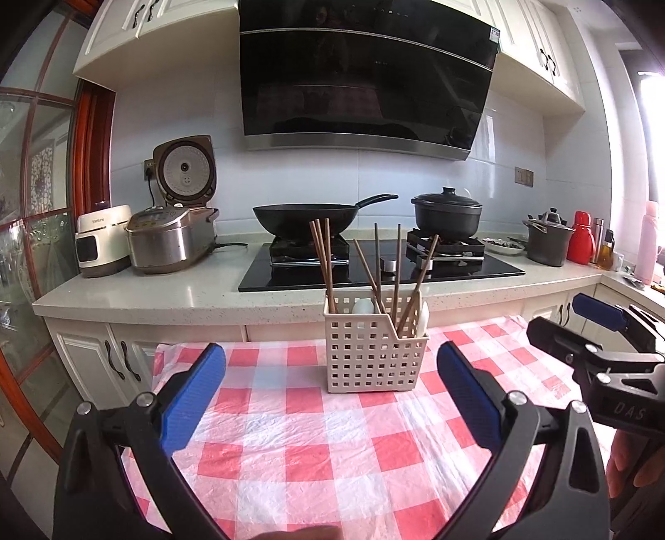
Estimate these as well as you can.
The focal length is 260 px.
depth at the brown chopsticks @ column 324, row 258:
37 cm
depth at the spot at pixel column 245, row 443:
27 cm
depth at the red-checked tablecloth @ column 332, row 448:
27 cm
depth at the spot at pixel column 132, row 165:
82 cm
